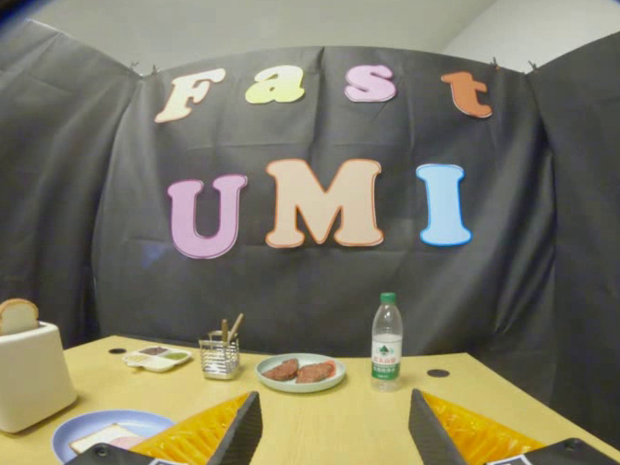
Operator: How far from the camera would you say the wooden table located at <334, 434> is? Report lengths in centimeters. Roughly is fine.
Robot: 37 centimeters
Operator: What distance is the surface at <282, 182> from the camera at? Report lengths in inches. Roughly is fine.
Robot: 40 inches
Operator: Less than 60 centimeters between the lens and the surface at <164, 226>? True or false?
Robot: false
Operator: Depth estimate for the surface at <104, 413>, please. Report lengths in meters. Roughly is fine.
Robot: 0.32 meters
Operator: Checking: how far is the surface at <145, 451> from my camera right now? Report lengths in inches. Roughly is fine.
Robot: 3 inches
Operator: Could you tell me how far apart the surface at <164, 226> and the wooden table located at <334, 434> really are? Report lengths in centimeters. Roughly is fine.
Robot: 96 centimeters
